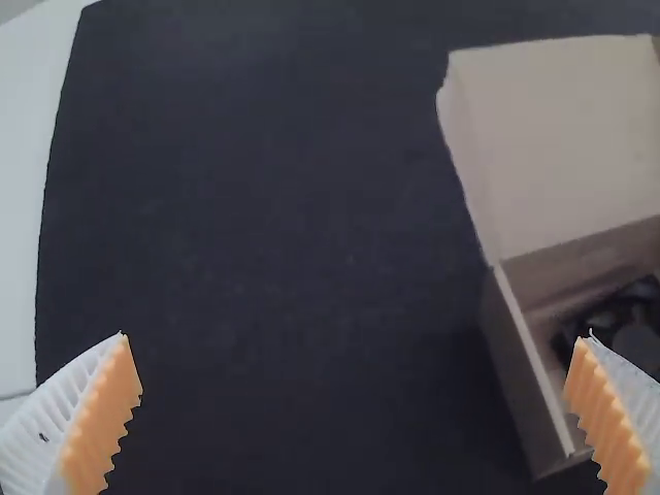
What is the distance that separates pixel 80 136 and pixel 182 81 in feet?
0.432

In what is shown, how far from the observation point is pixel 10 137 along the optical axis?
585 millimetres

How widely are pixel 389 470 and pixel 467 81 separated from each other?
0.247m

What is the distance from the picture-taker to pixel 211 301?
427 millimetres

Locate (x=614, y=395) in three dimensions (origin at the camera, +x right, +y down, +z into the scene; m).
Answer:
(0.055, 0.029, 0.107)

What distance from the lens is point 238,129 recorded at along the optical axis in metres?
0.526

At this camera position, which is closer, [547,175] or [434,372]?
[547,175]

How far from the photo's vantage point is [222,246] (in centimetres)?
45.4

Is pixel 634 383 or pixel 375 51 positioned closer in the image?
pixel 634 383

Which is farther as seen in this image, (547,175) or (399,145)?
(399,145)

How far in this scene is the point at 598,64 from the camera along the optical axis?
316mm

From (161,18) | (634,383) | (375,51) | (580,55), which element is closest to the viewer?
(634,383)

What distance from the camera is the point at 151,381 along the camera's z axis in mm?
395

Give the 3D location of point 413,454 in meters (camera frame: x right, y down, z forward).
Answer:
(0.037, 0.128, 0.352)

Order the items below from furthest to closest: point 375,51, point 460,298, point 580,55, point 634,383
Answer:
point 375,51
point 460,298
point 580,55
point 634,383

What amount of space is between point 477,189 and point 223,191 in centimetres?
27.9

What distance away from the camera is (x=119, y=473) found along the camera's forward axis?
14.04 inches

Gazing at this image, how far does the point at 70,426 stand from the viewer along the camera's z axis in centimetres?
9.8

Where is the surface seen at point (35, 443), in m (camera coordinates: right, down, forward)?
(-0.064, 0.037, 0.090)

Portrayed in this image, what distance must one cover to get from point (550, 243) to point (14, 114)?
2.199 ft

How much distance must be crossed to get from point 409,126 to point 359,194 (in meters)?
0.090

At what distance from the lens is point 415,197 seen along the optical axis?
461 millimetres

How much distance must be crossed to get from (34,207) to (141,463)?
1.023 ft
